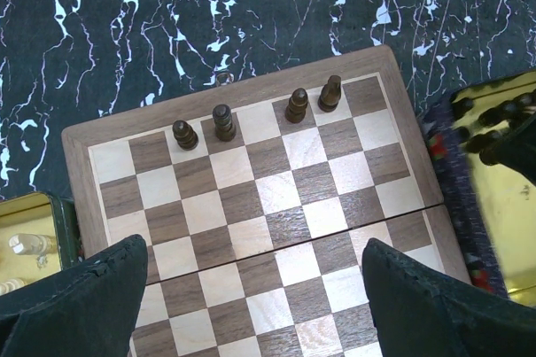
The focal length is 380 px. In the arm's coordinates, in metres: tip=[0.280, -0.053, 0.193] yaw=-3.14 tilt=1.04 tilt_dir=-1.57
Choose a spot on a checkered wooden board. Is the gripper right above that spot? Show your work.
Checkered wooden board: pixel (254, 334)
Spot straight below the gripper: (254, 253)
Gap right in the picture ≈ 0.000 m
Gap up in the picture ≈ -0.061 m
Picture right, in the arm's axes = (cos(yaw), sin(yaw)) = (cos(-3.14), sin(-3.14)) = (-1.000, -0.002)
Picture up, in the arm's axes = (-sin(yaw), cos(yaw)) = (0.002, -1.000)
Move = gap right × picture right + gap up × picture up = 0.000 × (-1.000, -0.002) + (-0.061) × (0.002, -1.000) = (0.000, 0.061) m
Target = tip + move = (0.280, -0.053) + (0.000, 0.061) = (0.280, 0.008) m
Length of the move = √(0.000² + 0.061²) = 0.061 m
Lined up (within 0.02 m)? 0.061 ≥ 0.02, so no
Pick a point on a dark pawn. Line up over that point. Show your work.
Dark pawn: pixel (330, 95)
Spot straight below the gripper: (254, 253)
Gap right in the picture ≈ 0.056 m
Gap up in the picture ≈ 0.119 m
Picture right, in the arm's axes = (cos(yaw), sin(yaw)) = (cos(-3.14), sin(-3.14)) = (-1.000, -0.002)
Picture up, in the arm's axes = (-sin(yaw), cos(yaw)) = (0.002, -1.000)
Move = gap right × picture right + gap up × picture up = 0.056 × (-1.000, -0.002) + 0.119 × (0.002, -1.000) = (-0.056, -0.119) m
Target = tip + move = (0.280, -0.053) + (-0.056, -0.119) = (0.224, -0.172) m
Length of the move = √((-0.056)² + (-0.119)²) = 0.132 m
Lined up before moving (within 0.02 m)? 0.132 ≥ 0.02, so no
